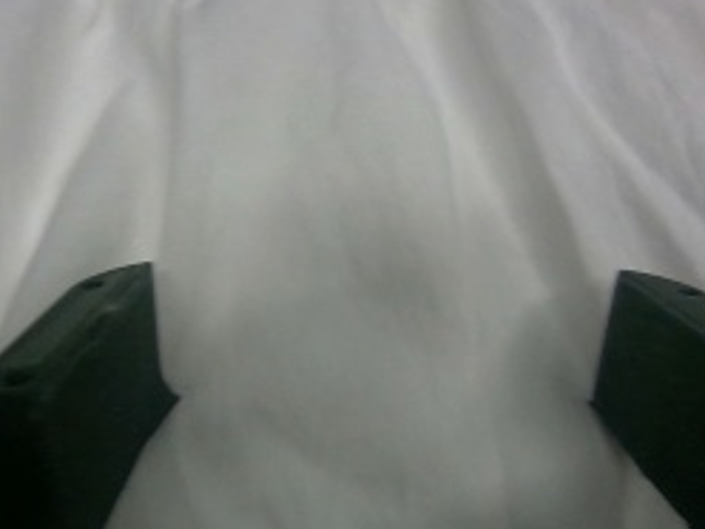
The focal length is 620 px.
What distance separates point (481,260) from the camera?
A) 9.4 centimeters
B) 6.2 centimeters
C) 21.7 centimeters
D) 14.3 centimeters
D
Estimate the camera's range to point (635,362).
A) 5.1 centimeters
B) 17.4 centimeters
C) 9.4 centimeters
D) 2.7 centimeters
C
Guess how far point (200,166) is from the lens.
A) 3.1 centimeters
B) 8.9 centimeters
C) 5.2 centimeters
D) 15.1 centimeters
D
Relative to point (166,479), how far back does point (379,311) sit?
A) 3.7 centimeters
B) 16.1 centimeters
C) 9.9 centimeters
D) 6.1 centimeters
A
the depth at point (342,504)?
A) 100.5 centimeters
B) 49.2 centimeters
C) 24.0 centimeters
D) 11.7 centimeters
D
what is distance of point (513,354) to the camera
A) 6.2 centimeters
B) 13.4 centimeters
B
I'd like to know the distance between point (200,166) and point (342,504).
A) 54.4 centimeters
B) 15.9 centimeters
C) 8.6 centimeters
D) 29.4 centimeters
C
